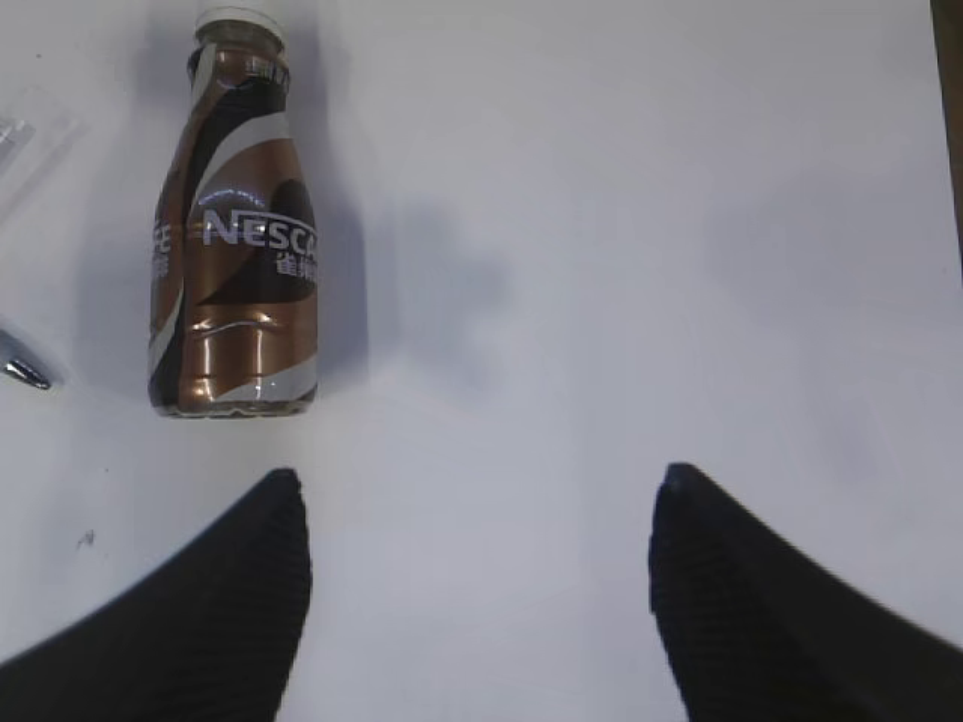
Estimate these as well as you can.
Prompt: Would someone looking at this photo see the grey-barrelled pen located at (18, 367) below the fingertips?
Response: no

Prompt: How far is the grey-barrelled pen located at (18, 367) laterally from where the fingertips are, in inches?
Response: 6.8 in to the left

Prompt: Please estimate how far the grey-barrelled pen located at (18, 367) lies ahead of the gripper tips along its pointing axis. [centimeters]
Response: ~16.1 cm

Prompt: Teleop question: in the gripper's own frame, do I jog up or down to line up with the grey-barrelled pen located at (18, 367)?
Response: down

